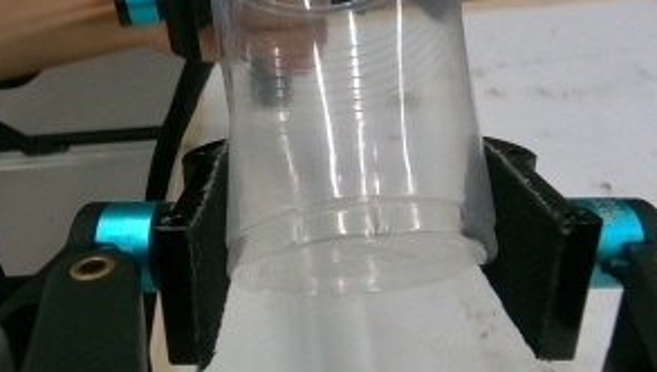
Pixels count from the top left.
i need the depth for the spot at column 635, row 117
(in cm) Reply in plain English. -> The range from the camera to the spot at column 635, row 117 is 36.7 centimetres.
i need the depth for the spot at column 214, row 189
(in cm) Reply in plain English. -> The range from the camera to the spot at column 214, row 189 is 9.0 centimetres.
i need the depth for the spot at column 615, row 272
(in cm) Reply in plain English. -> The range from the camera to the spot at column 615, row 272 is 8.2 centimetres.
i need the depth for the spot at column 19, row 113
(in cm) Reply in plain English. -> The range from the camera to the spot at column 19, row 113 is 145.6 centimetres.
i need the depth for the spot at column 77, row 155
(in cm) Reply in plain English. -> The range from the camera to the spot at column 77, row 155 is 127.2 centimetres.
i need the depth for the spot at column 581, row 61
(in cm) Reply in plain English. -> The range from the camera to the spot at column 581, row 61 is 44.2 centimetres.
